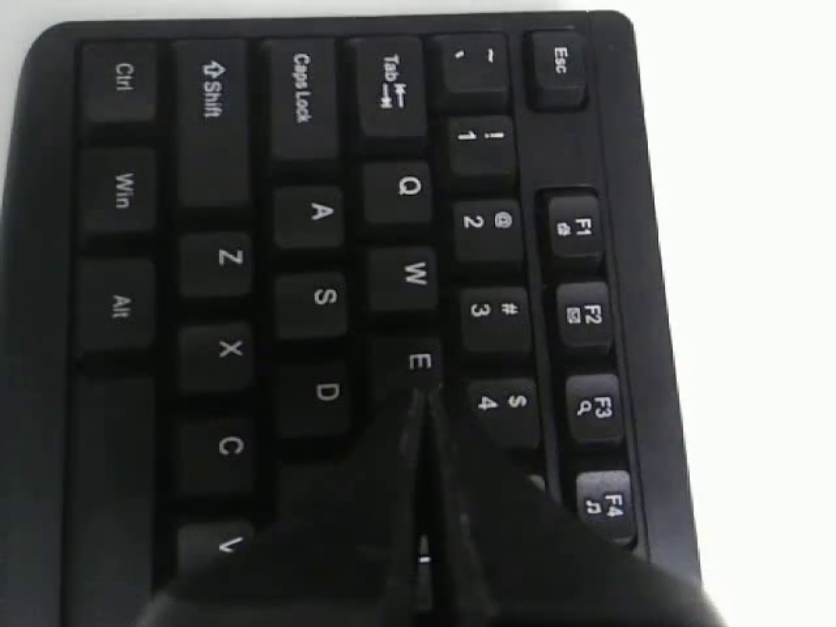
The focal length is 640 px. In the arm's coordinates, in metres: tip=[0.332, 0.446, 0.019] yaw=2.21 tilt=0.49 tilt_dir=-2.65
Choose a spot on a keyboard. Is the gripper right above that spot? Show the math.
Keyboard: at (277, 225)
Going straight down, the gripper lands at: (419, 460)
Gap right in the image ≈ -0.030 m
Gap up in the image ≈ 0.047 m
Image right, in the arm's axes = (cos(yaw), sin(yaw)) = (cos(2.21), sin(2.21)) = (-0.597, 0.803)
Image up, in the arm's axes = (-sin(yaw), cos(yaw)) = (-0.803, -0.597)
Move = gap right × image right + gap up × image up = -0.030 × (-0.597, 0.803) + 0.047 × (-0.803, -0.597) = (-0.020, -0.052) m
New position = tip + move = (0.332, 0.446) + (-0.020, -0.052) = (0.312, 0.394) m
Length of the move = √((-0.020)² + (-0.052)²) = 0.056 m
Lined up (within 0.02 m)? 0.056 ≥ 0.02, so no
